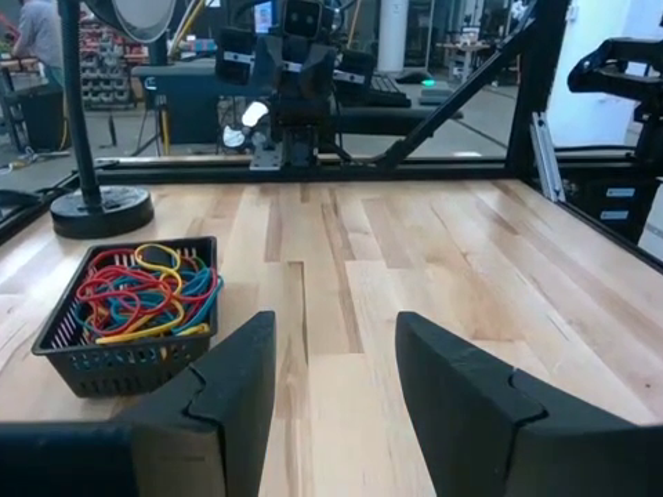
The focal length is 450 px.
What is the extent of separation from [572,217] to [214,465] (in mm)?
480

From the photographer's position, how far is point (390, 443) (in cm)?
23.2

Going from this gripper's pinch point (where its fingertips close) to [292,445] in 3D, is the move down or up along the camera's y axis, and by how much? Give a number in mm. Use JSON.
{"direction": "down", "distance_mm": 81}

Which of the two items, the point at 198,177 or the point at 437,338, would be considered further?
the point at 198,177

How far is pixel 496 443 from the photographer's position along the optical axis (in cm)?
6.5

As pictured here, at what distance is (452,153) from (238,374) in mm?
581

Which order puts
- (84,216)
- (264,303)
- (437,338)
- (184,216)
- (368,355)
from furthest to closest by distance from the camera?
(184,216) → (84,216) → (264,303) → (368,355) → (437,338)

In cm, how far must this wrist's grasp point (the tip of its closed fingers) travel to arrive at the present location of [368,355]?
18.3

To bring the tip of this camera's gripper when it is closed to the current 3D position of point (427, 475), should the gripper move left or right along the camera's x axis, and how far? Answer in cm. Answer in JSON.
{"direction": "right", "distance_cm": 4.5}

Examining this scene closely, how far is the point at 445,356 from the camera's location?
0.266 ft

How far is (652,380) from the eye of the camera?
27.7cm

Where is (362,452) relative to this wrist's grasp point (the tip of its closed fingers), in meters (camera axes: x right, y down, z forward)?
(0.014, 0.083, 0.117)

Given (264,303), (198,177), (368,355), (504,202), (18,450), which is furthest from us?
(198,177)

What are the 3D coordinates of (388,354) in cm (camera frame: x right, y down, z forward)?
(3.6, 6.7, 28.6)

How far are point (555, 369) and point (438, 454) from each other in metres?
0.231

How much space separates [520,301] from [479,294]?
0.028 metres

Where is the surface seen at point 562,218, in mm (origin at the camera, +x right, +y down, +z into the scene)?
(224, -29, 453)

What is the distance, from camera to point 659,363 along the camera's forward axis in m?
0.290

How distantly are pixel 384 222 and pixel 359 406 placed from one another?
0.717 ft

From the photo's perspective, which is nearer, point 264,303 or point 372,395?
point 372,395

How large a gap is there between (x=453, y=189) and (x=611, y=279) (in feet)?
0.613

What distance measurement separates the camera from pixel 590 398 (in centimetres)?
26.3

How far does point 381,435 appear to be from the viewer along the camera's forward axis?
0.772ft

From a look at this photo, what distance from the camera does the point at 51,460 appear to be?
3.2cm

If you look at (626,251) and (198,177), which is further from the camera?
(198,177)

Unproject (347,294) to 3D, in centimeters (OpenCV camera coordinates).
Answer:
(1.1, 3.4, 33.6)

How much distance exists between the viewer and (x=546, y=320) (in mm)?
320
